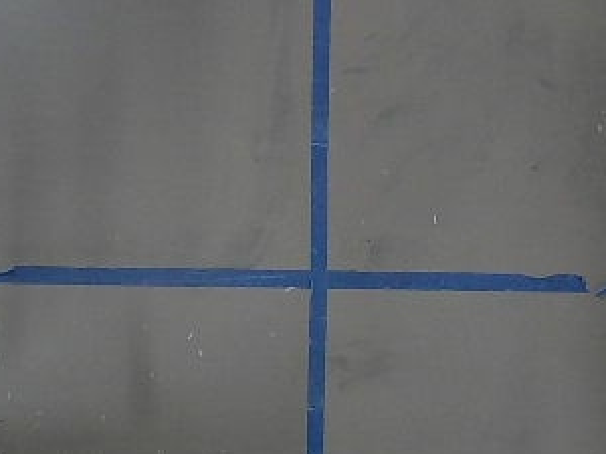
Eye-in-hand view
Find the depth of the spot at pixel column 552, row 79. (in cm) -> Approximately 56.2 cm.
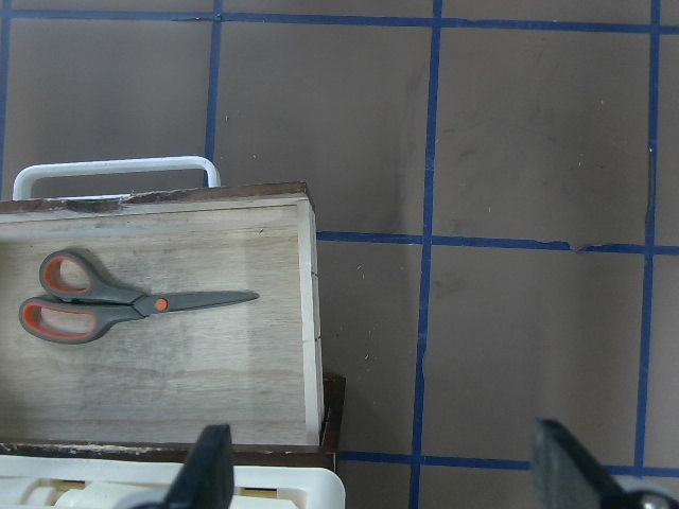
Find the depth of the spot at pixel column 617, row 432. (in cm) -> Approximately 52.8 cm.
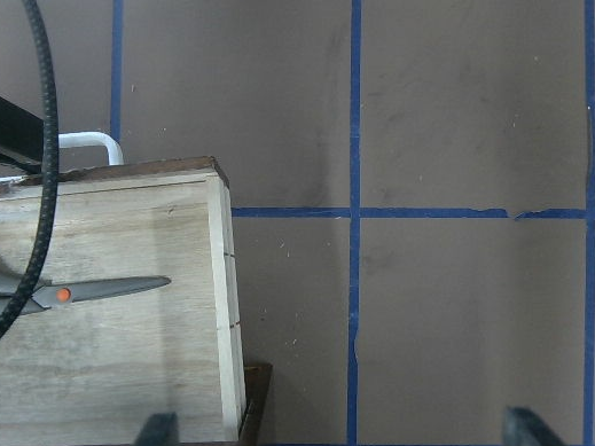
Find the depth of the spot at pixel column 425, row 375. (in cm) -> Approximately 53.6 cm.
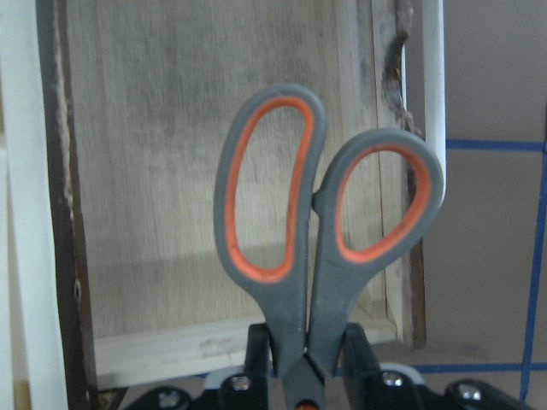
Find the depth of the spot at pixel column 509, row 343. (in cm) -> Approximately 44.0 cm.
